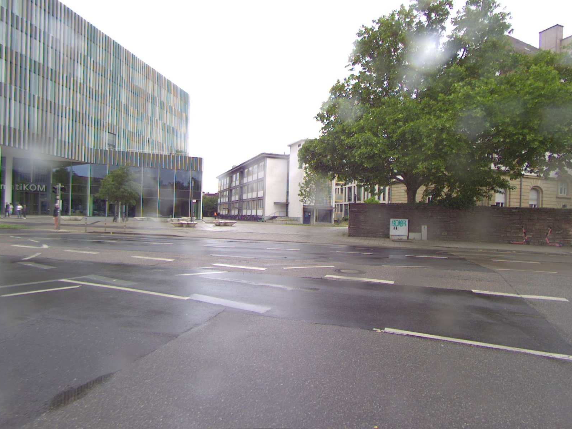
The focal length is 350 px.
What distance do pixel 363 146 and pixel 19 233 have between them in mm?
17199

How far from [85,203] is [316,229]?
4068 centimetres

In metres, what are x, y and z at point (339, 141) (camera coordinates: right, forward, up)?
(3.55, 23.73, 4.65)

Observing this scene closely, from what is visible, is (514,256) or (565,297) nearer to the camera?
(565,297)

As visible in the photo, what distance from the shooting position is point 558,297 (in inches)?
252

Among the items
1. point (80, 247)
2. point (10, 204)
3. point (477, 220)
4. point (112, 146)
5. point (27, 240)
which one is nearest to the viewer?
point (80, 247)

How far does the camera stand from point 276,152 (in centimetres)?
6066

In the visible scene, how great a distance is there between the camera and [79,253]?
31.3ft

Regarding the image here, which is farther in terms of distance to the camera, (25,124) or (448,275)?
(25,124)

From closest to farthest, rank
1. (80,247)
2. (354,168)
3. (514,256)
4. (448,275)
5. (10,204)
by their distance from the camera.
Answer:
(448,275) < (80,247) < (514,256) < (354,168) < (10,204)

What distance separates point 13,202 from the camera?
49095 millimetres

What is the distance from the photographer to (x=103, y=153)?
172ft

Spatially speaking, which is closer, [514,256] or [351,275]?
[351,275]

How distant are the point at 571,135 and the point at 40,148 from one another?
52.8 meters

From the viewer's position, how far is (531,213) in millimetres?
23509

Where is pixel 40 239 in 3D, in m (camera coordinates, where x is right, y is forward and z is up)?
(-9.14, 12.63, -0.89)

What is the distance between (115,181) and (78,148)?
65.5 feet

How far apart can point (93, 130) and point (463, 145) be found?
51.1 m

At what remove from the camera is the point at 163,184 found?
183 ft

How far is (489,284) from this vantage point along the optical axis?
7.38 m

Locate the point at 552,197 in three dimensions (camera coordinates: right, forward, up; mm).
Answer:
(28489, 39374, 1790)

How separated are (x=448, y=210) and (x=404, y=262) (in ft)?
54.2

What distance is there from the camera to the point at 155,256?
9384 mm
